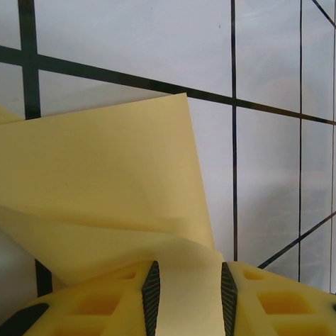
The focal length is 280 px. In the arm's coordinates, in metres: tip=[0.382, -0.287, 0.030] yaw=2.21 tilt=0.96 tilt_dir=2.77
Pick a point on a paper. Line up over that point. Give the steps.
Paper: pixel (103, 177)
Going straight down, the gripper lands at: (153, 262)
Error right in the picture ≈ -0.021 m
Error up in the picture ≈ 0.033 m
Picture right, in the arm's axes = (cos(yaw), sin(yaw)) = (cos(2.21), sin(2.21)) = (-0.597, 0.803)
Picture up, in the arm's axes = (-sin(yaw), cos(yaw)) = (-0.803, -0.597)
Move = error right × picture right + error up × picture up = -0.021 × (-0.597, 0.803) + 0.033 × (-0.803, -0.597) = (-0.014, -0.037) m
New position = tip + move = (0.382, -0.287) + (-0.014, -0.037) = (0.368, -0.324) m
Distance to move = √((-0.014)² + (-0.037)²) = 0.040 m
Lined up already (within 0.02 m)? 0.040 ≥ 0.02, so no
